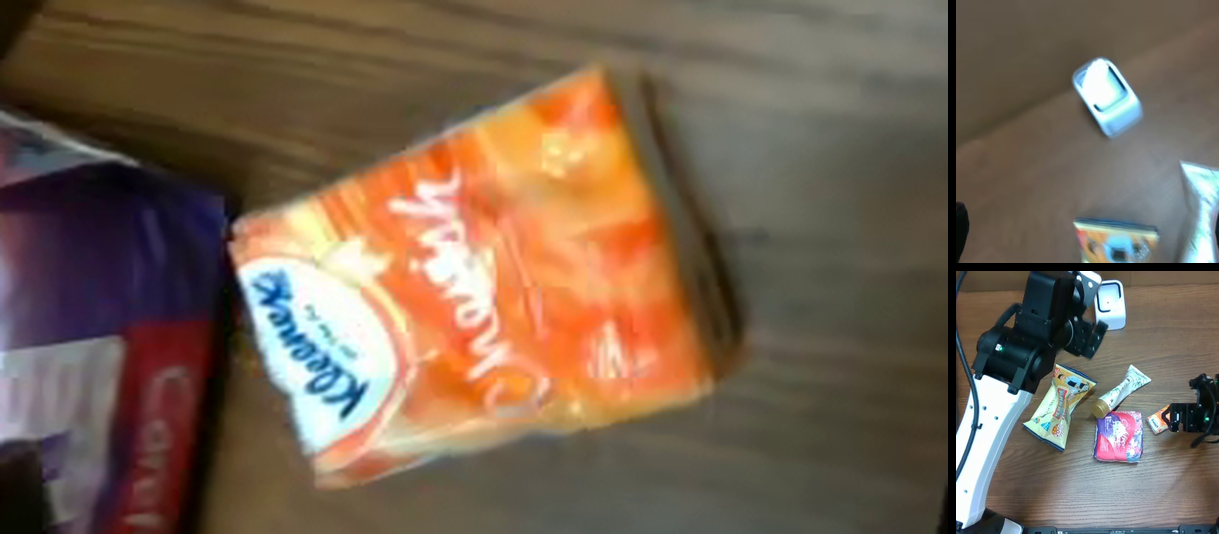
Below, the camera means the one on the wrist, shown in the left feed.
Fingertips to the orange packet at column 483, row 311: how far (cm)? around 5.1 centimetres
